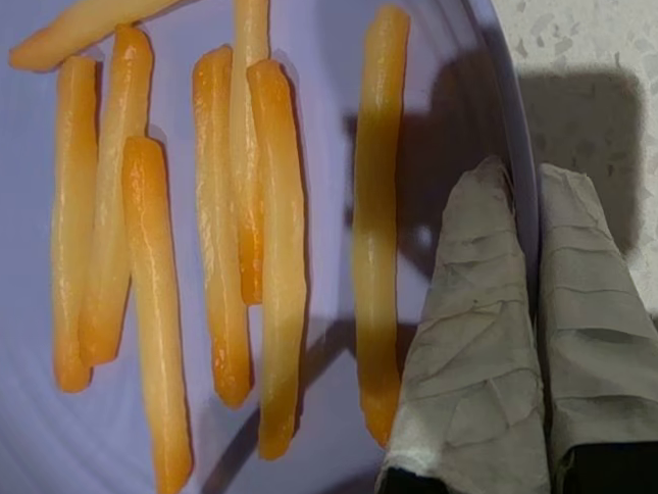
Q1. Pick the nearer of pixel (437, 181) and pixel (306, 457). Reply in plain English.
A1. I'd say pixel (437, 181).

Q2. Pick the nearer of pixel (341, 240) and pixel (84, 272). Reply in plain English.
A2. I'd say pixel (341, 240).

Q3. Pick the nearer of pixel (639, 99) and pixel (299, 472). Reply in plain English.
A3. I'd say pixel (639, 99).

